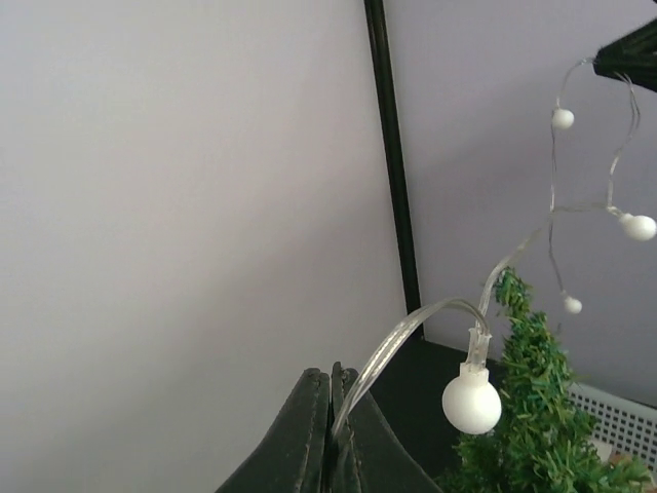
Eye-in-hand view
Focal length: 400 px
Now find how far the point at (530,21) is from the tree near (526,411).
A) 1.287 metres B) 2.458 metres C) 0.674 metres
C
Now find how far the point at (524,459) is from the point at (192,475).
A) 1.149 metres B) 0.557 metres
B
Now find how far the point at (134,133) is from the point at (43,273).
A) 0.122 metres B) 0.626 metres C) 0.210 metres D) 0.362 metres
C
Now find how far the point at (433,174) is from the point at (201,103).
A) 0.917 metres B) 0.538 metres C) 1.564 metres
B
